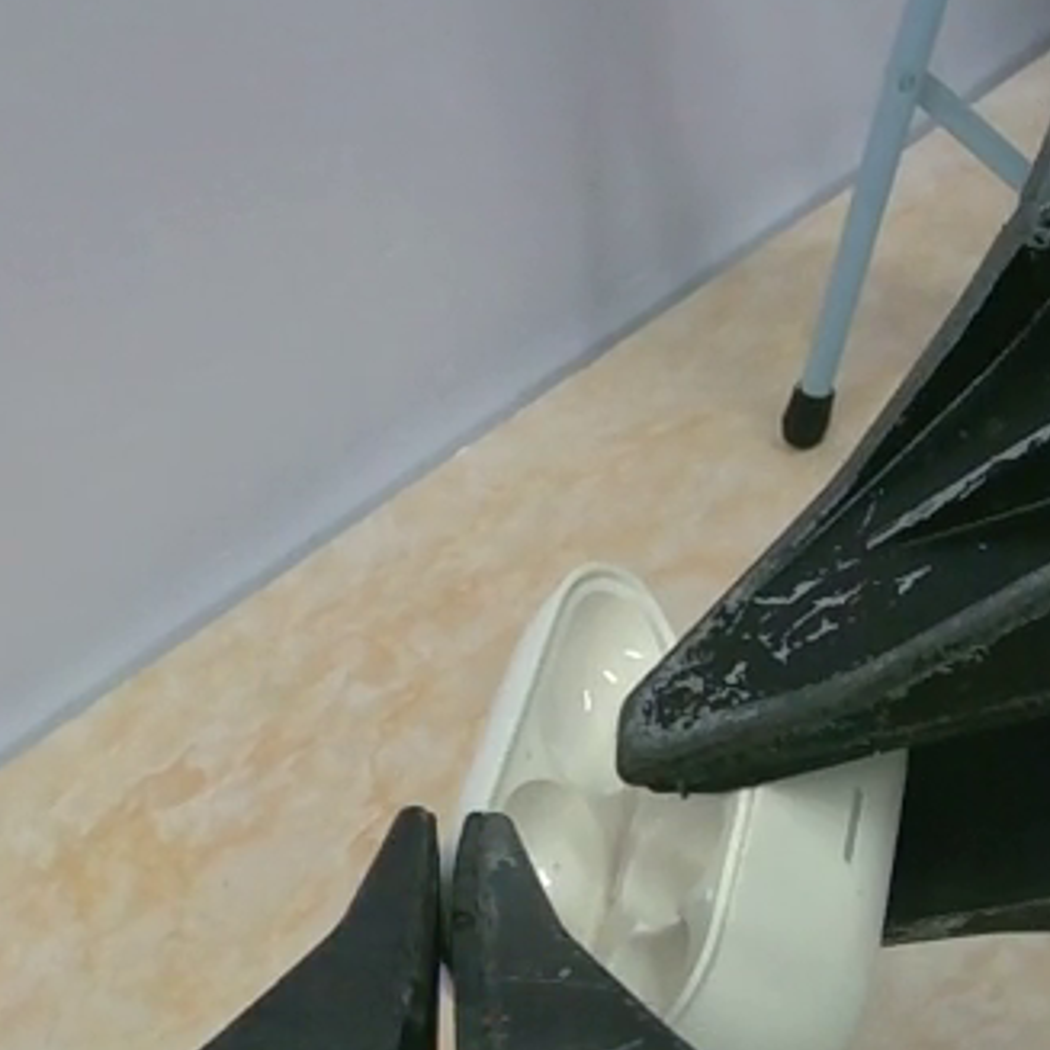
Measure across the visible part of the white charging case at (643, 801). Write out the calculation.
Actual size ~ 4.9 cm
Endpoints: (493, 703), (871, 952)
Apparent size = sqrt((871 - 493)**2 + (952 - 703)**2) = 453 px
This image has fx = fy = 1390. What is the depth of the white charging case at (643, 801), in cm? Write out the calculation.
Distance from the camera = focal length * actual size / apparent size = 1390 * 4.9 / 453 = 15.0 cm
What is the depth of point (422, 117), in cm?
62.0
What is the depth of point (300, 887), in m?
0.527
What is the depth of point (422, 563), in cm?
63.2
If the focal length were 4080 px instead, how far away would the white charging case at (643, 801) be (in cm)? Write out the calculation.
Distance from the camera = focal length * actual size / apparent size = 4080 * 4.9 / 453 = 44.1 cm
